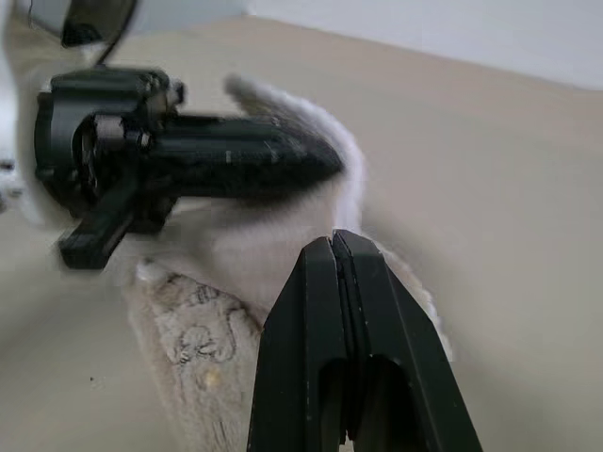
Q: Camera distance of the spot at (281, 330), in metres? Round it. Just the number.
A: 0.06
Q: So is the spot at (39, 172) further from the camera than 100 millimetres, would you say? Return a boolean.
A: true
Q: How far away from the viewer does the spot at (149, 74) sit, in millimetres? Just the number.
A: 137
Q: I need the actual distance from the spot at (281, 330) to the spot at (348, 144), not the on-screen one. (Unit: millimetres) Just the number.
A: 88
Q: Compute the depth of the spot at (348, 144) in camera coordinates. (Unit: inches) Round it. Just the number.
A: 5
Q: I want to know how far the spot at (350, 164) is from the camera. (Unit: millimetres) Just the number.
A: 128
